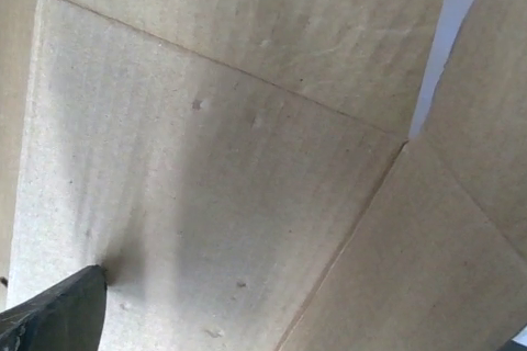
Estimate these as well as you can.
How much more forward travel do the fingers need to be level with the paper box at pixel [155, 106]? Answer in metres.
0.025 m
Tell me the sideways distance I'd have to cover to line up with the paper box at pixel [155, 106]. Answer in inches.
left 0.8 in
